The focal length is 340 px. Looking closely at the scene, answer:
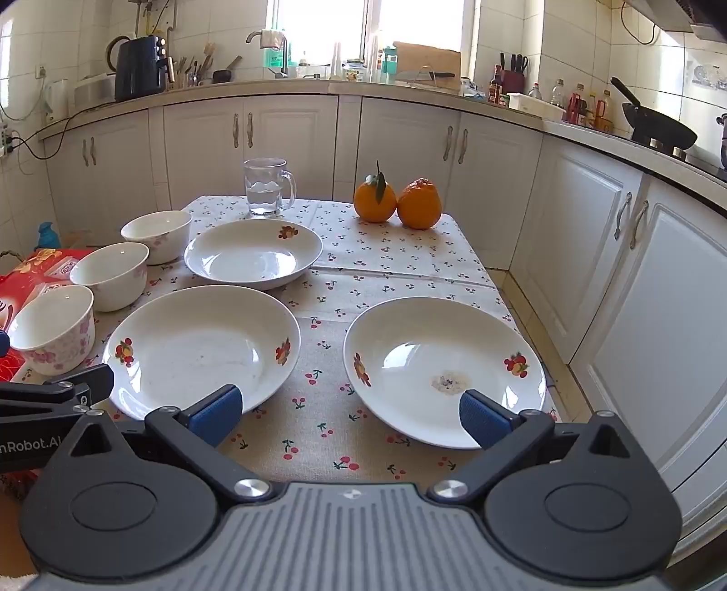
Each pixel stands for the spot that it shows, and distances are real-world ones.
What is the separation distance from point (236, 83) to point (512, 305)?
146.8 centimetres

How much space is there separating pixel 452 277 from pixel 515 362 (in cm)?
19.4

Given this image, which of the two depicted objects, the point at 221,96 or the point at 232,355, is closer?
the point at 232,355

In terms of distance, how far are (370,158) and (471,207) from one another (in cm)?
46.2

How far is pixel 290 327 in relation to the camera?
0.965 ft

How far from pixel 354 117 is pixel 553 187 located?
801mm

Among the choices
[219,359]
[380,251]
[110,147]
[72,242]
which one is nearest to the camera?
[219,359]

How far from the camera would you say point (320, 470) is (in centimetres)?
21.3

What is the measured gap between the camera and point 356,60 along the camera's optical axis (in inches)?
51.05

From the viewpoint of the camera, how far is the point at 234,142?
117.3 centimetres

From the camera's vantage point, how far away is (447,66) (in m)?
1.30

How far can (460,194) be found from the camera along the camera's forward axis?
4.191 ft

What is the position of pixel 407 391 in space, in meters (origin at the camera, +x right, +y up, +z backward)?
(0.046, -0.066, -0.277)

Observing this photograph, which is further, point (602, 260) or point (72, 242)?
point (72, 242)

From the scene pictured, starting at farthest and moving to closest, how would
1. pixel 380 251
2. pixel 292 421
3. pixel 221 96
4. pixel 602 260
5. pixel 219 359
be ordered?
1. pixel 221 96
2. pixel 602 260
3. pixel 380 251
4. pixel 219 359
5. pixel 292 421

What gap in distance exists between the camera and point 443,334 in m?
0.33

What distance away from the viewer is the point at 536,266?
3.979ft

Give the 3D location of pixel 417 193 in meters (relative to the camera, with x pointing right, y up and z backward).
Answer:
(0.113, 0.206, -0.556)

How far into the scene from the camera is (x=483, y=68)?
4.284 ft

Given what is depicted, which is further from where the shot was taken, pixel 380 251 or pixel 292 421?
pixel 380 251

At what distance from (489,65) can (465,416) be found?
6.150ft

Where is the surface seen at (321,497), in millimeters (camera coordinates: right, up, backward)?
(-6, -33, -54)

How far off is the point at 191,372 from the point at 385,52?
4.710ft
